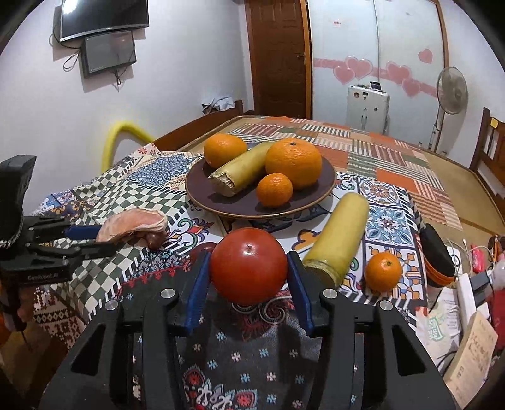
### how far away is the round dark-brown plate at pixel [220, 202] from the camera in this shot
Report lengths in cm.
That's 22.0cm.

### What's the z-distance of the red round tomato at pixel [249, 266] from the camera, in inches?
Around 3.8in.

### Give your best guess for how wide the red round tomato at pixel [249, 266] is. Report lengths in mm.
My estimate is 45mm.

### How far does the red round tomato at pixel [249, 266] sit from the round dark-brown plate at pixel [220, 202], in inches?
Estimated: 5.2in.

